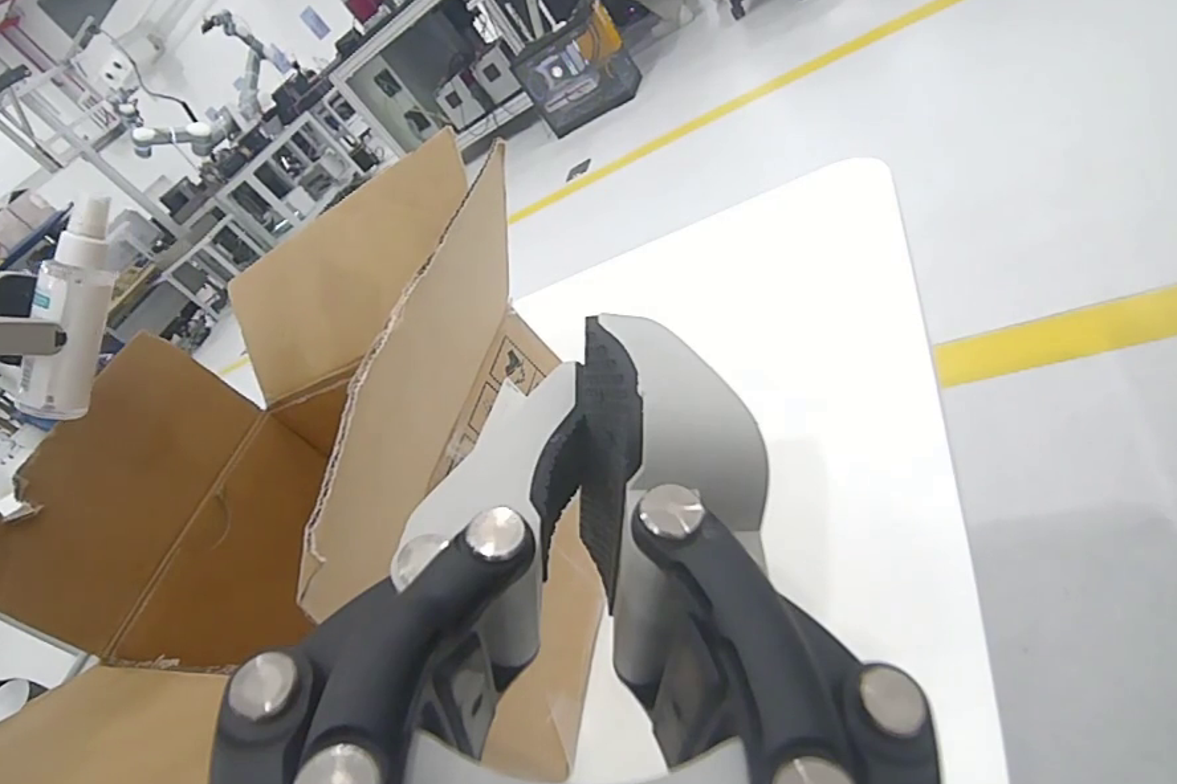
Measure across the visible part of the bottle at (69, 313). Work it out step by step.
Actual size ≈ 13.7 cm
Opposite edges: (49, 417), (93, 198)
Size in pixels = √((93 − 49)² + (417 − 198)²) = 223 px
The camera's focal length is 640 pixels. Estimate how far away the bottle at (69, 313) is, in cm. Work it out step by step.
Depth = focal length × actual size ÷ size in pixels = 640 × 13.7 ÷ 223 = 39.3 cm
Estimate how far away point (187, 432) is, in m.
0.52
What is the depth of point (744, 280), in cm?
54.6
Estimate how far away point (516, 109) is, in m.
3.57
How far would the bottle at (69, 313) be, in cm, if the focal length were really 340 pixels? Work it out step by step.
Depth = focal length × actual size ÷ size in pixels = 340 × 13.7 ÷ 223 = 20.9 cm
